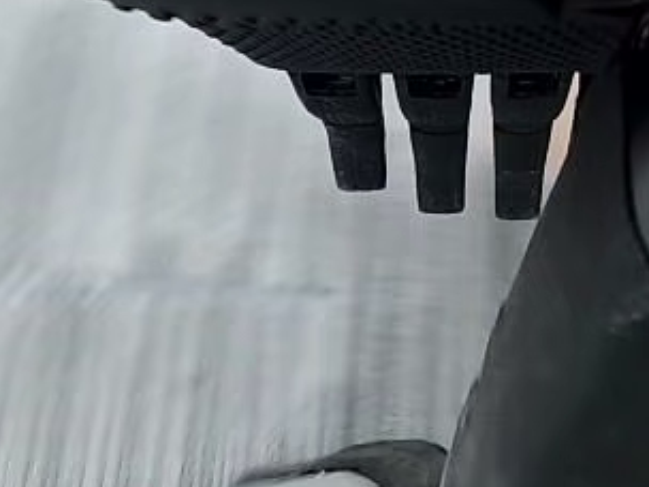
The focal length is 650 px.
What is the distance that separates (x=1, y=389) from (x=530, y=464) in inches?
20.97

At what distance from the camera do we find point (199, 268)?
0.558 m

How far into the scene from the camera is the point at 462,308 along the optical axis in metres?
0.535

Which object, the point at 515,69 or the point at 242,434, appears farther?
the point at 242,434

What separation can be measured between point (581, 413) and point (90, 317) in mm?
524

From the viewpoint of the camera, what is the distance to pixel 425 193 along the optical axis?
17.9 centimetres

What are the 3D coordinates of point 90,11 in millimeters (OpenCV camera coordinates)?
(-194, -200, 604)

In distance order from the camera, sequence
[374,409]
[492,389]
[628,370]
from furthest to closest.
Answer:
[374,409], [492,389], [628,370]

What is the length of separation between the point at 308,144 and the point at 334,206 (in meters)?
0.059

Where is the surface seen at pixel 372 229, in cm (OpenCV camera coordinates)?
(4.0, -1.2, 55.2)

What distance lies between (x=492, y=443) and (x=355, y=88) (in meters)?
0.071

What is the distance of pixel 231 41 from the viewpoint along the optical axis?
8.6cm

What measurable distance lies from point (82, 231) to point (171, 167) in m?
0.080

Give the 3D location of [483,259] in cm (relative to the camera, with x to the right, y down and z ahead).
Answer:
(13.3, 1.5, 54.0)

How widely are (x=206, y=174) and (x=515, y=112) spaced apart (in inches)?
18.17

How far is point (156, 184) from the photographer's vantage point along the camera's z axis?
1.880ft

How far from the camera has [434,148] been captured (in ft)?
0.513

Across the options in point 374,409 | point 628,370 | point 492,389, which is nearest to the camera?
point 628,370

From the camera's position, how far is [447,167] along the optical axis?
16.4 centimetres

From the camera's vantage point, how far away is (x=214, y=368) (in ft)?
1.788

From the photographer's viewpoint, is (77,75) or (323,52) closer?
(323,52)

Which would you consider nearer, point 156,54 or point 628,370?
point 628,370

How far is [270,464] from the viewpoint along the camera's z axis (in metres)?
0.530
